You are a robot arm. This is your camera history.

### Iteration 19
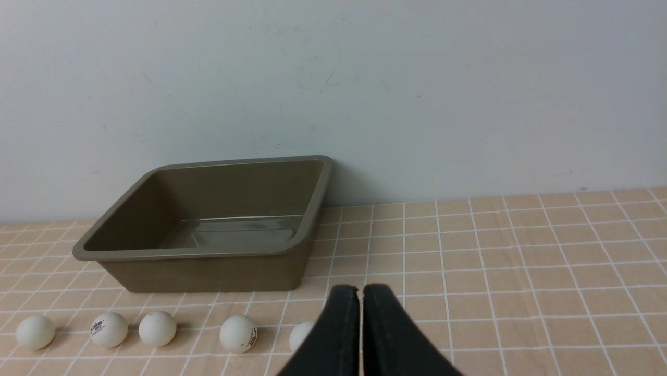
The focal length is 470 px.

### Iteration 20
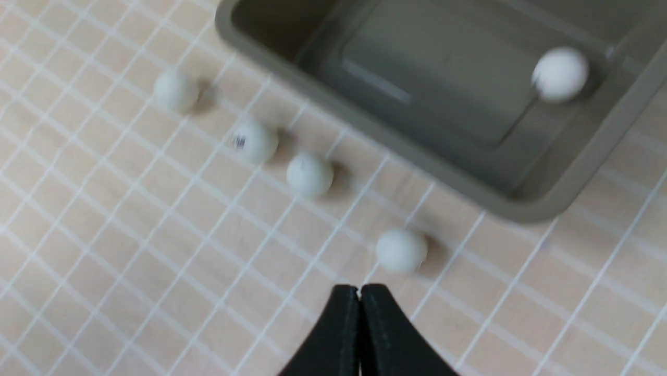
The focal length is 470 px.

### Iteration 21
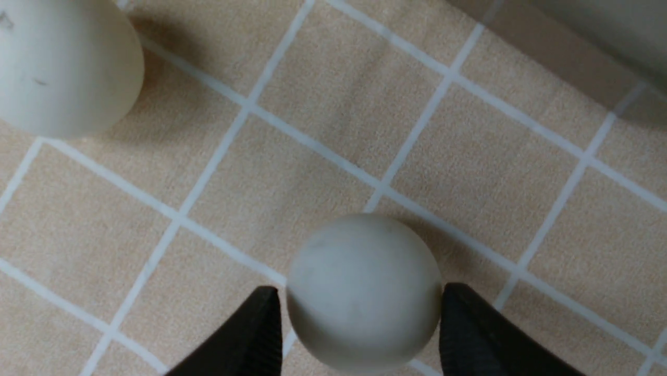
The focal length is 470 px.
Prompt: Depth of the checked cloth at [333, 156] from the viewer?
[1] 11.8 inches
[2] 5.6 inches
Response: [2] 5.6 inches

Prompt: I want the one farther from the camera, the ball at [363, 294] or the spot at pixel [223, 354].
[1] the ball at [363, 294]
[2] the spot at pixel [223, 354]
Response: [1] the ball at [363, 294]

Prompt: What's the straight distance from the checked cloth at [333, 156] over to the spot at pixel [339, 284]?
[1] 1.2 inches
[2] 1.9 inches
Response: [2] 1.9 inches

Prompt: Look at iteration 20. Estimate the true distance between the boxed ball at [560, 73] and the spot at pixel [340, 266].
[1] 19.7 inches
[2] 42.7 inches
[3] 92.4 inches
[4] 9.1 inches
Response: [4] 9.1 inches

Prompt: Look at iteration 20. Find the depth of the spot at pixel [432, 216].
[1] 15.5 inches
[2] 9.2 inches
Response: [1] 15.5 inches

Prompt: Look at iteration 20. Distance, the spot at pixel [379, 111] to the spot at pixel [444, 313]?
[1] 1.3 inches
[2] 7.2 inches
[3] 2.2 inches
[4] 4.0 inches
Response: [2] 7.2 inches

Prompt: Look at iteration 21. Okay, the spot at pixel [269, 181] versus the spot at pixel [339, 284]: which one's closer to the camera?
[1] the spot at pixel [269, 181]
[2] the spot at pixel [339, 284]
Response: [2] the spot at pixel [339, 284]

